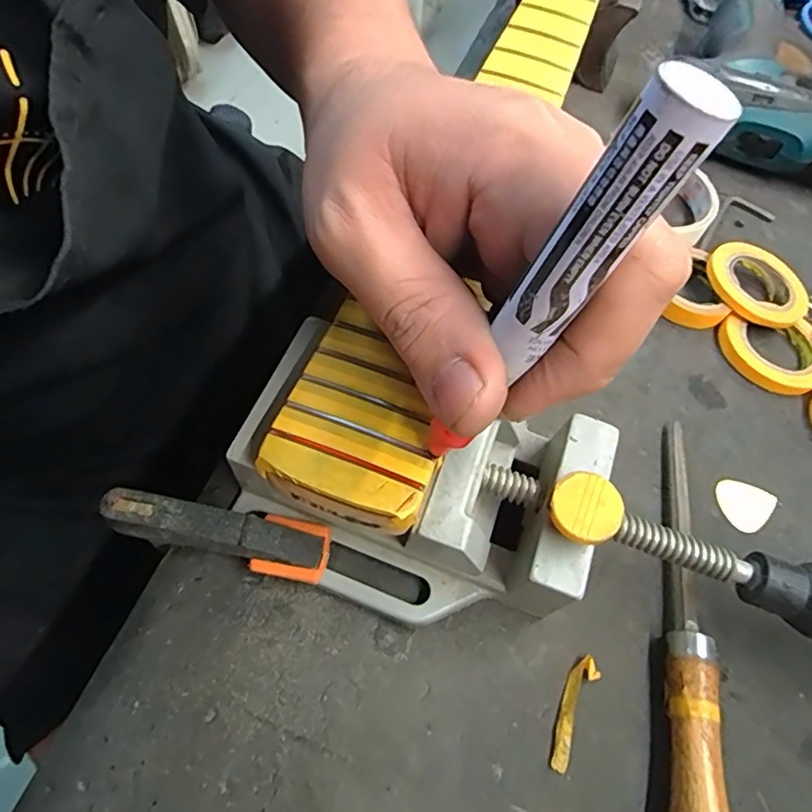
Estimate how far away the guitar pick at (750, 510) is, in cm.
25.6
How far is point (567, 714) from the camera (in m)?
0.202
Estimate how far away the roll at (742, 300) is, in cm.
31.2
